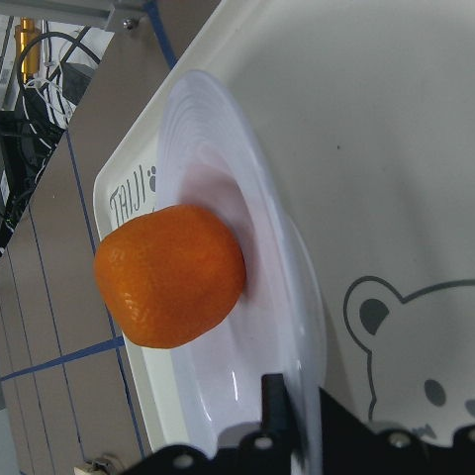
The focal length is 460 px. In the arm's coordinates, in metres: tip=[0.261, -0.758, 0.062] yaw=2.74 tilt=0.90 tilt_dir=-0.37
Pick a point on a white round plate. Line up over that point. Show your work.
White round plate: pixel (211, 162)
Where the gripper would land: (391, 365)
Gap right in the picture ≈ -0.078 m
Gap up in the picture ≈ 0.087 m
Picture right, in the arm's axes = (cos(yaw), sin(yaw)) = (cos(2.74), sin(2.74)) = (-0.920, 0.391)
Picture up, in the arm's axes = (-sin(yaw), cos(yaw)) = (-0.391, -0.920)
Move = gap right × picture right + gap up × picture up = -0.078 × (-0.920, 0.391) + 0.087 × (-0.391, -0.920) = (0.038, -0.111) m
New position = tip + move = (0.261, -0.758) + (0.038, -0.111) = (0.299, -0.869) m
Distance to move = √(0.038² + (-0.111)²) = 0.117 m
Lined up already (within 0.02 m)? 0.117 ≥ 0.02, so no
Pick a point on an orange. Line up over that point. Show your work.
Orange: pixel (169, 269)
Where the gripper would land: (391, 365)
Gap right in the picture ≈ -0.071 m
Gap up in the picture ≈ 0.039 m
Picture right, in the arm's axes = (cos(yaw), sin(yaw)) = (cos(2.74), sin(2.74)) = (-0.920, 0.391)
Picture up, in the arm's axes = (-sin(yaw), cos(yaw)) = (-0.391, -0.920)
Move = gap right × picture right + gap up × picture up = -0.071 × (-0.920, 0.391) + 0.039 × (-0.391, -0.920) = (0.050, -0.064) m
New position = tip + move = (0.261, -0.758) + (0.050, -0.064) = (0.311, -0.822) m
Distance to move = √(0.050² + (-0.064)²) = 0.081 m
Lined up already (within 0.02 m)? 0.081 ≥ 0.02, so no
